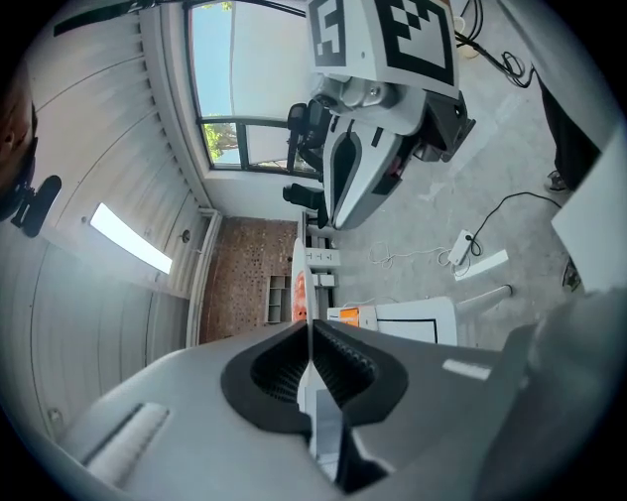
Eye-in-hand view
Which of point [211, 284] and point [224, 209] is the camera farther from? Use a full sentence.
Out of point [211, 284] and point [224, 209], the one further from the camera is point [224, 209].
From the camera, how far is point [271, 137]? Use a full sentence.
Point [271, 137] is at a depth of 6.4 feet.
camera to point [245, 291] distance pls
Use a full sentence.
From where the picture was taken, point [245, 291] is about 8.3 feet away.
Let me check the distance from point [222, 161] to point [245, 291]. Use a full sentence.
As the crow flies, point [222, 161] to point [245, 291] is 7.7 feet.
How much distance separates the camera from point [261, 225]? Use a full sentence.
From where the picture was taken, point [261, 225] is about 10.2 feet away.
Where along the depth axis is point [203, 229], counting from the camera? Use a full sentence.
The distance between the lens and point [203, 229] is 8.7 feet.
